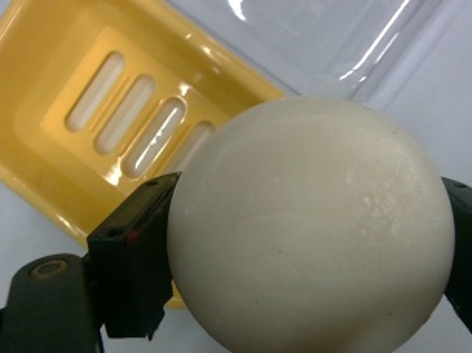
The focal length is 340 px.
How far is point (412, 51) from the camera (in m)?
0.15
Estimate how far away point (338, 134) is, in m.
0.07
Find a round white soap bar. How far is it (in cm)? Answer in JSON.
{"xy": [312, 224], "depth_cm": 6.7}
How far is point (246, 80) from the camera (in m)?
0.12
